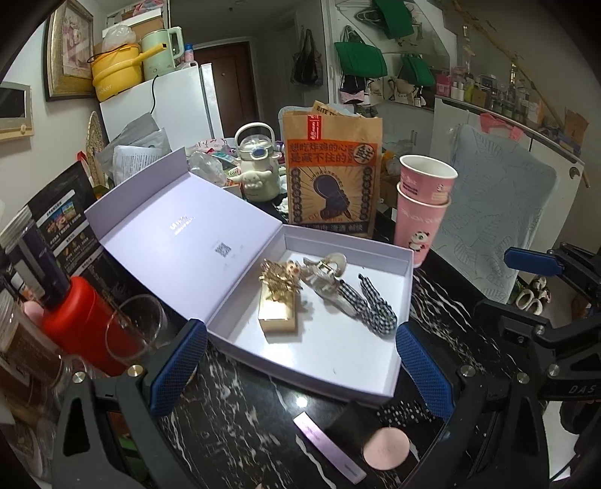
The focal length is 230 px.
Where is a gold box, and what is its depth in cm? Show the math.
Position in the image: (276, 316)
Edge pixels: (258, 308), (294, 307)
Apparent size = sqrt((294 - 258)^2 + (308 - 307)^2) = 36 px
Physical size ≈ 4.6 cm
Distance = focal length * physical size / apparent size = 230 * 4.6 / 36 = 29.4 cm
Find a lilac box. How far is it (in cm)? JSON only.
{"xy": [192, 242], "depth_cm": 30.8}
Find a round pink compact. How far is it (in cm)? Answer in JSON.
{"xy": [393, 442], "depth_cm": 16.2}
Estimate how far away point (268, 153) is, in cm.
49.4
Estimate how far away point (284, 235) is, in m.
0.40
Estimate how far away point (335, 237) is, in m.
0.36
